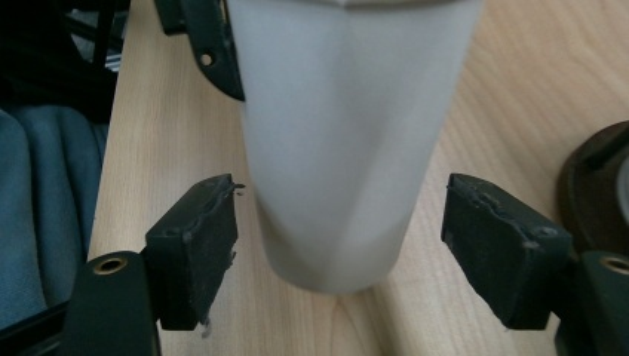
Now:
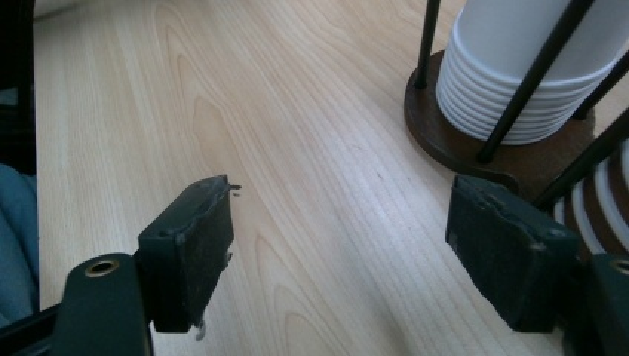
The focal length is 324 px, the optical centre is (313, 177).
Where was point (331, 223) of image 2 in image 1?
[433, 316]
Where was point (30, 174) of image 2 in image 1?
[100, 124]
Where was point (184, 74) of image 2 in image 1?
hidden
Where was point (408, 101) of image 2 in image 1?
[572, 181]
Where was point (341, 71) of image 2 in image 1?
[480, 110]
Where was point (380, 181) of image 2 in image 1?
hidden
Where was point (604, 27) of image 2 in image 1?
out of view
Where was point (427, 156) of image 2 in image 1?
hidden
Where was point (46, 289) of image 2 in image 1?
hidden
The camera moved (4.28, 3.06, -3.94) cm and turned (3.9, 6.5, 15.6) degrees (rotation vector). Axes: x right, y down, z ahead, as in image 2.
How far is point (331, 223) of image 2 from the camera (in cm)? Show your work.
In image 1: (433, 316)
Lens distortion: small
Corrected for the turn = (433, 316) rotated by (-3.9, -6.5, -15.6) degrees = (431, 304)
Parallax in x = 431 − 331 = 100 px
Pixels from centre = 431 − 313 = 118 px
Depth = (focal length × move right − pixels from centre × move ahead) ÷ parallax = (324 × 4.28 − 118 × (-3.94)) ÷ 100 = (1386.72 − (-464.92)) ÷ 100 = 1851.64 ÷ 100 = 18.5 cm
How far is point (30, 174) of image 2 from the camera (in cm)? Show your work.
In image 1: (100, 124)
Lens distortion: small
Corrected for the turn = (100, 124) rotated by (-3.9, -6.5, -15.6) degrees = (40, 212)
Parallax in y = 212 − 174 = 38 px
Pixels from centre = 212 − 177 = 35 px
Depth = (focal length × move down − pixels from centre × move ahead) ÷ parallax = (324 × 3.06 − 35 × (-3.94)) ÷ 38 = (991.44 − (-137.9)) ÷ 38 = 1129.34 ÷ 38 = 29.7 cm
